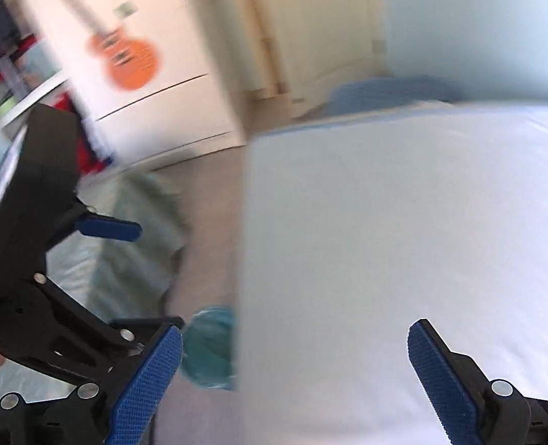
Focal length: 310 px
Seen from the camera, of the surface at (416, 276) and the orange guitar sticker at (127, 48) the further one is the orange guitar sticker at (127, 48).
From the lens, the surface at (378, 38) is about 178.2 centimetres away.
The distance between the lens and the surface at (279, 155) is 43.7 centimetres.
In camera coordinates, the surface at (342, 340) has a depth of 25.9 centimetres.
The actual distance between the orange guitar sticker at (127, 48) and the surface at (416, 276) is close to 167.7 centimetres.
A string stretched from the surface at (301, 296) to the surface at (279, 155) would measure 21.9 centimetres.
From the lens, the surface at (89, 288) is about 81.5 centimetres away.
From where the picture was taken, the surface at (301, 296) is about 29.6 centimetres away.
